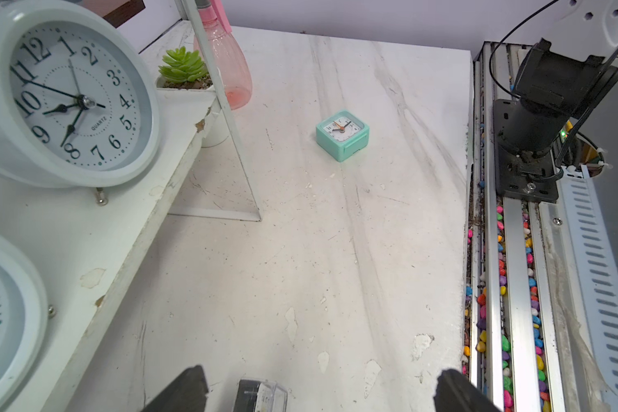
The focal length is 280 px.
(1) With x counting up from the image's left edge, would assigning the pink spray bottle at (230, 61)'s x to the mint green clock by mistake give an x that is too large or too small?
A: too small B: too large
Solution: A
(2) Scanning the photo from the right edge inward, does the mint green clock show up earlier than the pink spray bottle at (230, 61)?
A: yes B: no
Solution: A
